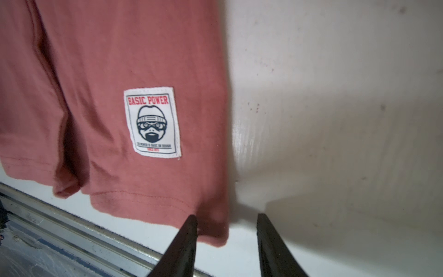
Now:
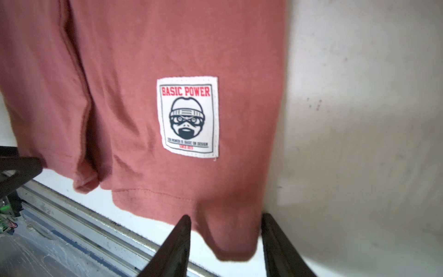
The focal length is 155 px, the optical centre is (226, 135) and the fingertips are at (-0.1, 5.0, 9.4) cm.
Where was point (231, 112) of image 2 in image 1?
[187, 117]
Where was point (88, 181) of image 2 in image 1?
[67, 186]
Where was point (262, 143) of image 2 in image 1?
[213, 141]
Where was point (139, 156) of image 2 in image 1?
[114, 160]
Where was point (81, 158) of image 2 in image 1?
[59, 165]
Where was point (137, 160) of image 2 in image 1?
[112, 164]
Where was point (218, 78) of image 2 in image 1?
[173, 88]
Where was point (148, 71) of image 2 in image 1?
[115, 84]
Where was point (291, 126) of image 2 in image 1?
[239, 126]
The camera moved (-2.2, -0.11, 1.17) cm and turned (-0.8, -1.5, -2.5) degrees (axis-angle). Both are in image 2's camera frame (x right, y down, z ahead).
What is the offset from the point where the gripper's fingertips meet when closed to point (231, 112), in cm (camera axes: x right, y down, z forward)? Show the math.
In image 1: (187, 117)
Lens distortion: small
Without the rotation = (187, 117) rotated by (0.8, 1.5, 2.5) degrees = (192, 113)
Shift in x = 192 - 231 = -39 px
Pixels from centre = 192 - 226 = -34 px
Depth = (focal length * move right - pixels from centre * move ahead) / shift = (155 * (-2.2) - (-34) * 1.17) / (-39) = (-341 - (-39.78)) / (-39) = -301.22 / (-39) = 7.7 cm
Right of the camera ≈ 0.3 cm
Down from the camera ≈ -1.0 cm
Offset = (right, down, depth) - fingertips = (0.3, -1.0, 7.7) - (-0.1, 5.0, 9.4) = (0.4, -6.0, -1.7) cm
If I closed now, would that point be between the fingertips? no
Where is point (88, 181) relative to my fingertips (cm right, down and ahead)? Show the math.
In image 1: (67, 186)
Lens distortion: small
Without the rotation = (67, 186) rotated by (0.8, 1.5, 2.5) degrees = (74, 176)
Shift in x = 74 - 88 = -14 px
Pixels from centre = 74 - 226 = -152 px
Depth = (focal length * move right - pixels from centre * move ahead) / shift = (155 * (-2.2) - (-152) * 1.17) / (-14) = (-341 - (-177.84)) / (-14) = -163.16 / (-14) = 11.7 cm
Right of the camera ≈ -10.5 cm
Down from the camera ≈ 3.2 cm
Offset = (right, down, depth) - fingertips = (-10.5, 3.2, 11.7) - (-0.1, 5.0, 9.4) = (-10.4, -1.8, 2.3) cm
If I closed now, would that point be between the fingertips? no
